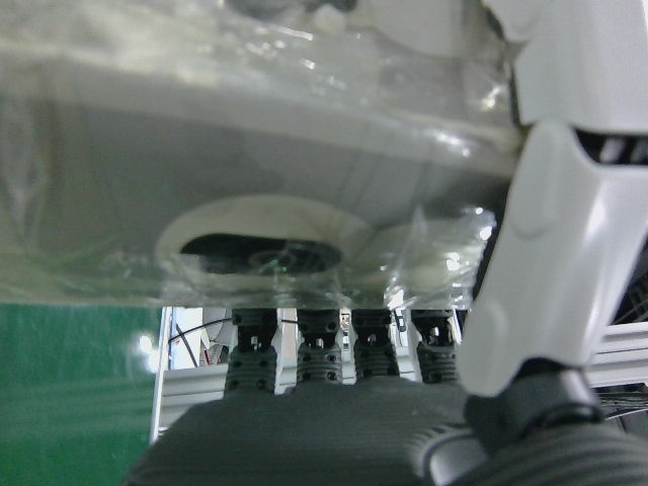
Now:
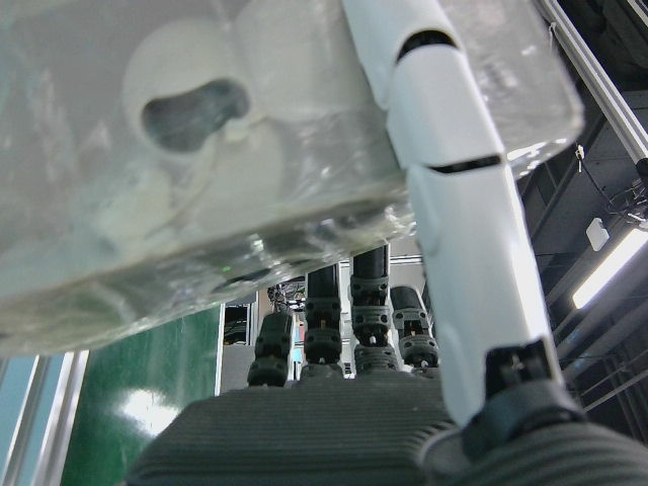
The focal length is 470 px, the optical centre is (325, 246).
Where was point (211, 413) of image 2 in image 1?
on the gripper
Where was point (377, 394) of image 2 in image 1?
on the gripper
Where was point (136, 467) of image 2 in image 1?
on the gripper
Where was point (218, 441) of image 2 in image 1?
on the gripper
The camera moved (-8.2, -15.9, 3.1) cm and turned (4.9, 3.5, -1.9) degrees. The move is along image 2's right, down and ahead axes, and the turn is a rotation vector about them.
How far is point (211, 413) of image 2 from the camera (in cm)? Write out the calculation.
In image 1: it moves with the camera, so can't triangulate
Depth ≈ 10.5 cm
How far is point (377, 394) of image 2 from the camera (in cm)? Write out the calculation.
In image 1: it moves with the camera, so can't triangulate
Depth ≈ 10.8 cm
